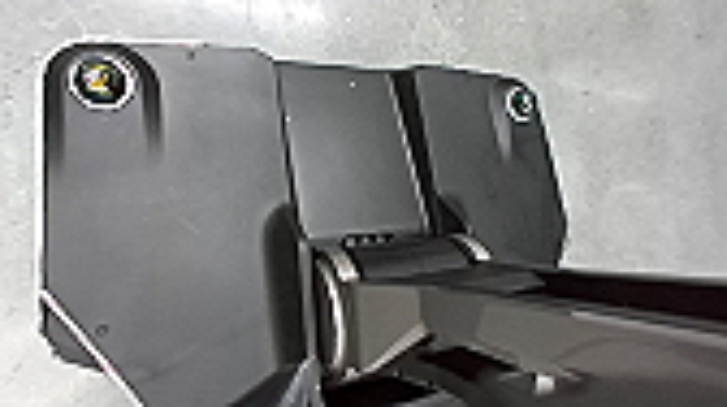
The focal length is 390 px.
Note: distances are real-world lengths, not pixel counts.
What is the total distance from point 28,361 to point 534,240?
76.5cm

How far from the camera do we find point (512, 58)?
1.01 metres

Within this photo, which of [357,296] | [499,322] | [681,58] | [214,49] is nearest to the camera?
[499,322]

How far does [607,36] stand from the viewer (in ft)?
3.85

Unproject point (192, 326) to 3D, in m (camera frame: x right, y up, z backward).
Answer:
(-0.162, -0.117, -0.372)

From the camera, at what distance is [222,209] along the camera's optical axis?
0.40 metres

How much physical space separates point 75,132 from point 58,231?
3.67 inches

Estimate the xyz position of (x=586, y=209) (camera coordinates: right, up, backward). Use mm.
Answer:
(611, -19, -1076)

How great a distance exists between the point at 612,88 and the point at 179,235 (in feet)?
4.12

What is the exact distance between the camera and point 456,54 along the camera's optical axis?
0.94m

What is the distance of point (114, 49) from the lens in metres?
0.39

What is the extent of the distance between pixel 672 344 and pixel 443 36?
90.5cm

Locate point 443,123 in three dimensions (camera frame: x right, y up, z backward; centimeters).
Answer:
(11.1, 11.0, -54.3)

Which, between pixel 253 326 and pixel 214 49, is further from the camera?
pixel 214 49

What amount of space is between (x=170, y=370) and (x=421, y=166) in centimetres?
36.9

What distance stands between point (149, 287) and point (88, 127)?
16.2 centimetres

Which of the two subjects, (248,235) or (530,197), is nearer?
(248,235)

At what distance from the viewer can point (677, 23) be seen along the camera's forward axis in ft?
4.38

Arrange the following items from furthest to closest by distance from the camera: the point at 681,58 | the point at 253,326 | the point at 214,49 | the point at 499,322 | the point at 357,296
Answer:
the point at 681,58 → the point at 214,49 → the point at 253,326 → the point at 357,296 → the point at 499,322

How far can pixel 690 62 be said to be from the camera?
4.407ft

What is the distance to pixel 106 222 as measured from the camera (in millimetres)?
366

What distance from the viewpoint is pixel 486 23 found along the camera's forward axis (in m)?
0.99

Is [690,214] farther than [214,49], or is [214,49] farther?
[690,214]
